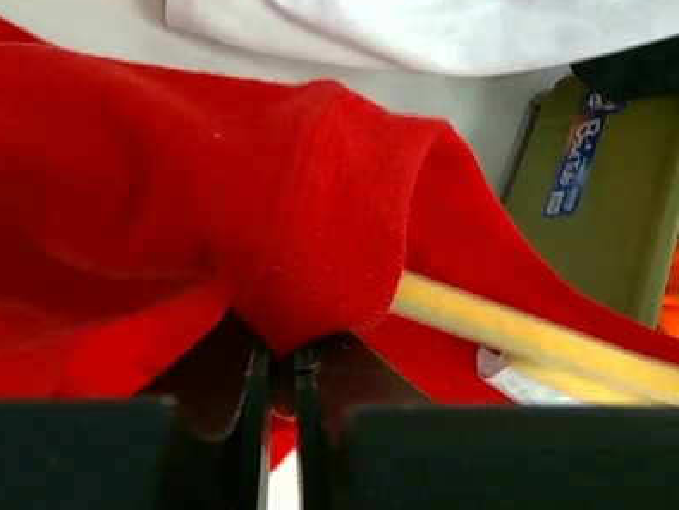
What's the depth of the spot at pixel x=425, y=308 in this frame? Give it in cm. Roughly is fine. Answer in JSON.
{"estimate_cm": 13}
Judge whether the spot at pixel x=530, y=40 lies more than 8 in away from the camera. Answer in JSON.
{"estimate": true}
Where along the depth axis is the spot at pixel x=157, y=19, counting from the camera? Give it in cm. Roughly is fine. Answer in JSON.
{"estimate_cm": 37}
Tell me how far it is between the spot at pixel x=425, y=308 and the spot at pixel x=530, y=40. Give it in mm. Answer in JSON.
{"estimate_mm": 282}
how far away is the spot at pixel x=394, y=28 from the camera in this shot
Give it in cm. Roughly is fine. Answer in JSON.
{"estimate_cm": 38}
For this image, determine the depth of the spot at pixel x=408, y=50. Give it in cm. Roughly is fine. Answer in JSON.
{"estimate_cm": 38}
